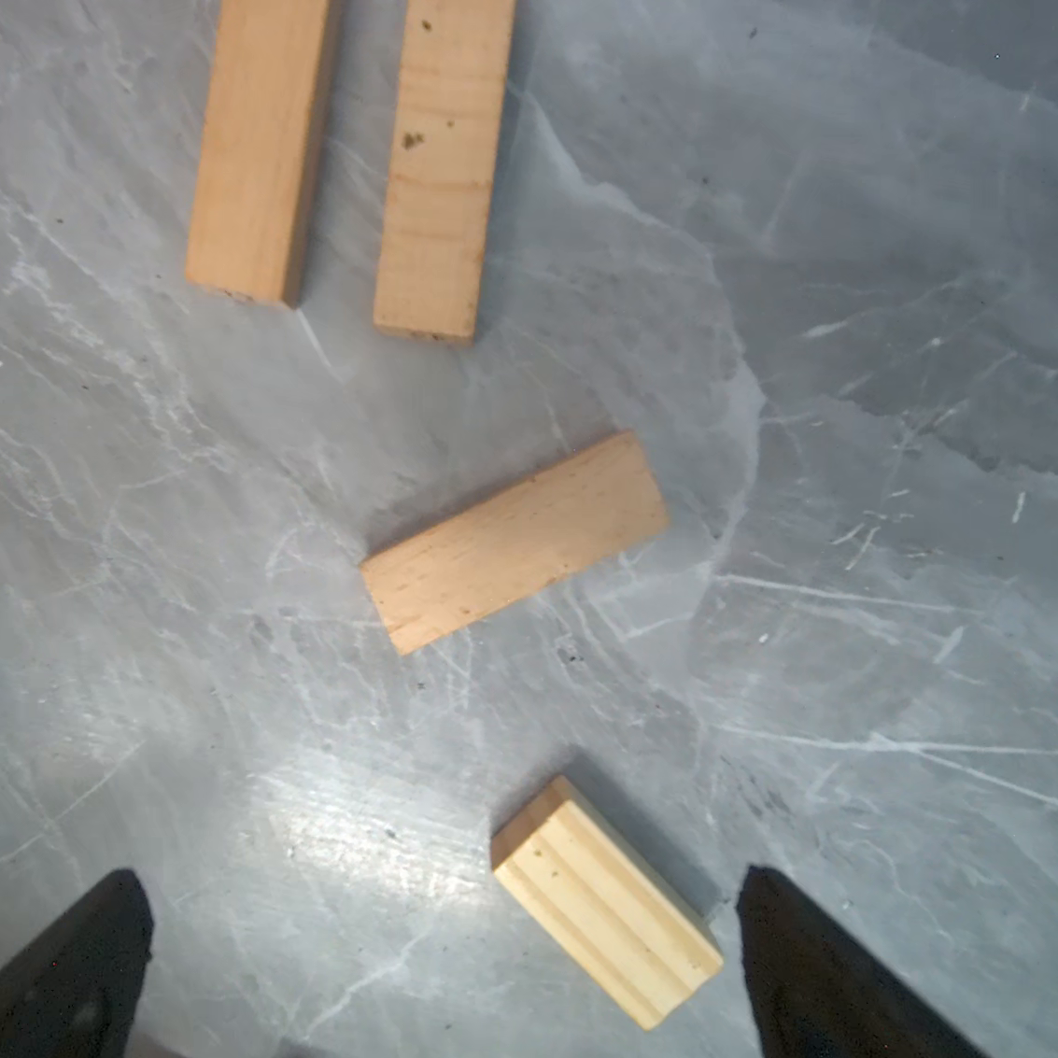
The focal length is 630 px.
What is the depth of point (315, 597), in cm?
17.4
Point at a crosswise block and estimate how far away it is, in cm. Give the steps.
Pixel: (571, 869)
Edge pixels: (561, 945), (647, 864)
Size in the image = √((647 − 561)² + (945 − 864)²) = 118 px
Real size ≈ 3.1 cm
Distance = focal length × real size ÷ size in the image = 630 × 3.1 ÷ 118 = 16.6 cm
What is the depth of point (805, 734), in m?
0.17
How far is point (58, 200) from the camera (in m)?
0.17
